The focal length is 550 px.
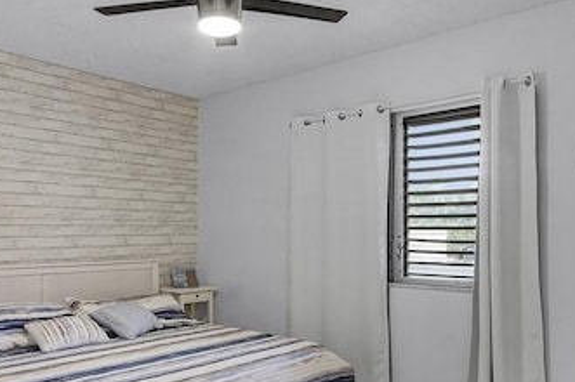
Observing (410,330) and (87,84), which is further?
(87,84)

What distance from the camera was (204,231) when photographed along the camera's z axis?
529cm

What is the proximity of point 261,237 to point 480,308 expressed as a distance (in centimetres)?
209

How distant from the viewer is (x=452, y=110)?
12.5 feet

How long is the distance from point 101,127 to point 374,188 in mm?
2328

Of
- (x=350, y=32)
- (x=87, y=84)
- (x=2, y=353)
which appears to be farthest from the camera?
(x=87, y=84)

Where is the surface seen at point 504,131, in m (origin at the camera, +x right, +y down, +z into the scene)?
(1.31, -0.35, 3.37)

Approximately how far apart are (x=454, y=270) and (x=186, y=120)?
9.55ft

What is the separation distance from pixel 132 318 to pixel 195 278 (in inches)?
55.1

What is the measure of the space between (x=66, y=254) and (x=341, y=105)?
8.07ft

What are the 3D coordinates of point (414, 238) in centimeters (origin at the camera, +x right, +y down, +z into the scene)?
(92, 36, 398)

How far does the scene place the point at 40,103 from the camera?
4.32 m

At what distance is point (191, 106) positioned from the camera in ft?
17.7

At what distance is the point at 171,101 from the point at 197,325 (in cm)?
219

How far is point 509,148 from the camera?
3352 millimetres

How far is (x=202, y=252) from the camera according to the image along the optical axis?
529 centimetres

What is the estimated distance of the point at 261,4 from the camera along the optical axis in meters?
2.60

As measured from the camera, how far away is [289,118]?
468 cm

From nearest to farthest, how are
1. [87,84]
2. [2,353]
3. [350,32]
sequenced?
[2,353] → [350,32] → [87,84]

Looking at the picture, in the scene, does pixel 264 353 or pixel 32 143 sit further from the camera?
pixel 32 143

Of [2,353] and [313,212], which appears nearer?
[2,353]

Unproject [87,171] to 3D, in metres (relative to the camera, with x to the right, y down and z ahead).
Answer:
(-1.63, -0.15, 4.55)

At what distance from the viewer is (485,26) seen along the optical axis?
3579 millimetres
